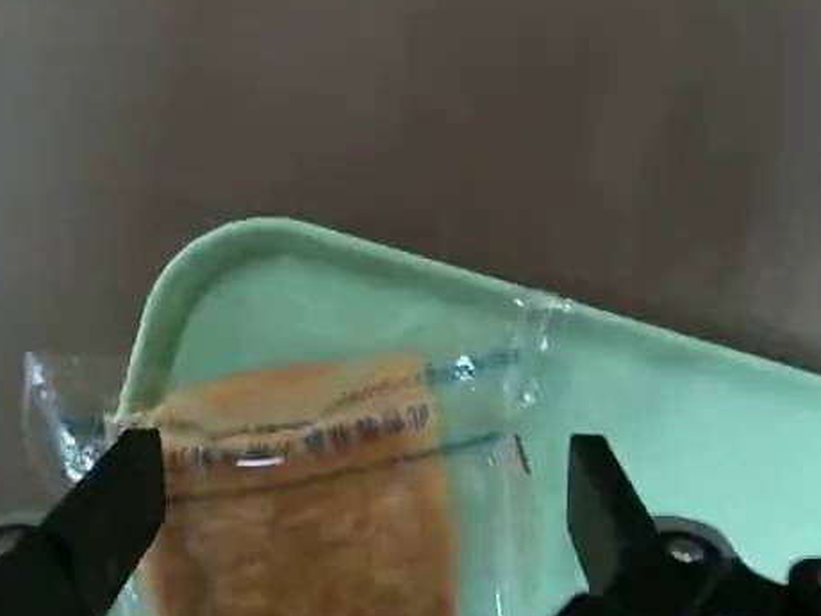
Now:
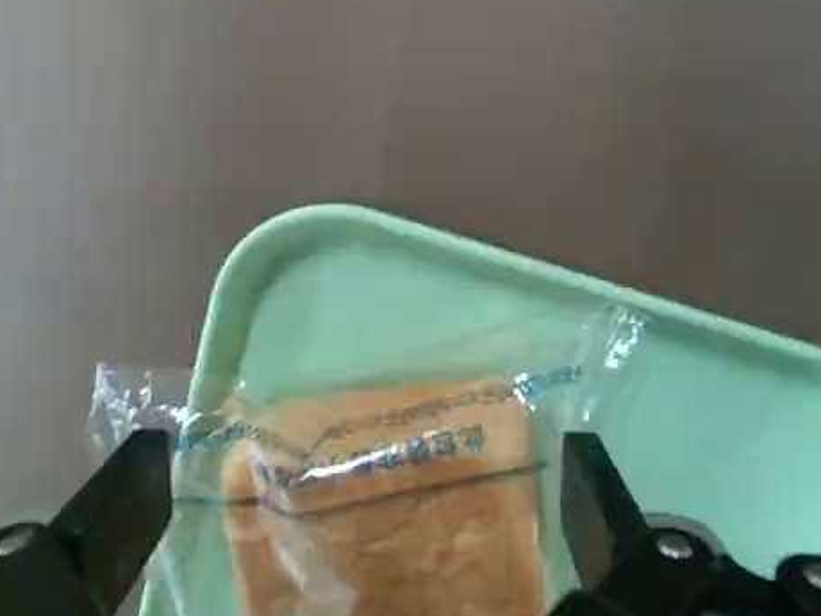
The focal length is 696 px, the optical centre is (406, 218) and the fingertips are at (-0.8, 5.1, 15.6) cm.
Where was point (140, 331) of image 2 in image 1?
[65, 329]
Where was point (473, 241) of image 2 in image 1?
[402, 251]
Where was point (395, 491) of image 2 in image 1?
[315, 473]
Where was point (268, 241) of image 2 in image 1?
[207, 251]
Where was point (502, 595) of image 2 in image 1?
[419, 566]
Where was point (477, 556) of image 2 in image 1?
[395, 531]
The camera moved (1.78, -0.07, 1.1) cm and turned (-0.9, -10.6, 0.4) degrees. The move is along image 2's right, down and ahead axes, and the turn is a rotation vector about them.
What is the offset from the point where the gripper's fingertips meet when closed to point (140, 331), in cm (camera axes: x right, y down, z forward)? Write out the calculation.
Match in image 1: (65, 329)
Lens distortion: small
Without the rotation = (65, 329) rotated by (0.9, 10.6, -0.4) degrees = (214, 312)
Parallax in x = 214 - 140 = 74 px
Pixels from centre = 214 - 406 = -192 px
Depth = (focal length · move right - pixels from centre · move ahead) / parallax = (696 · 1.78 - (-192) · 1.1) / 74 = (1238.88 - (-211.2)) / 74 = 1450.08 / 74 = 19.6 cm
Right of the camera = (x - centre x) · depth / focal length = (140 - 406) · 19.6 / 696 = -7.5 cm
Down from the camera = (y - centre y) · depth / focal length = (331 - 218) · 19.6 / 696 = 3.2 cm
From the fingertips = (right, down, depth) - fingertips = (-7.5, 3.2, 19.6) - (-0.8, 5.1, 15.6) = (-6.7, -1.9, 4.0) cm
Between the fingers? no
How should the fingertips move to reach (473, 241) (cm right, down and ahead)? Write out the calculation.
Match in image 1: (402, 251)
Lens distortion: small
Without the rotation = (402, 251) rotated by (0.9, 10.6, -0.4) degrees = (532, 240)
Parallax in x = 532 - 473 = 59 px
Pixels from centre = 532 - 406 = 126 px
Depth = (focal length · move right - pixels from centre · move ahead) / parallax = (696 · 1.78 - 126 · 1.1) / 59 = (1238.88 - 138.6) / 59 = 1100.28 / 59 = 18.6 cm
Right of the camera = (x - centre x) · depth / focal length = (473 - 406) · 18.6 / 696 = 1.8 cm
Down from the camera = (y - centre y) · depth / focal length = (241 - 218) · 18.6 / 696 = 0.6 cm
From the fingertips = (right, down, depth) - fingertips = (1.8, 0.6, 18.6) - (-0.8, 5.1, 15.6) = (2.6, -4.5, 3.0) cm
Between the fingers? no
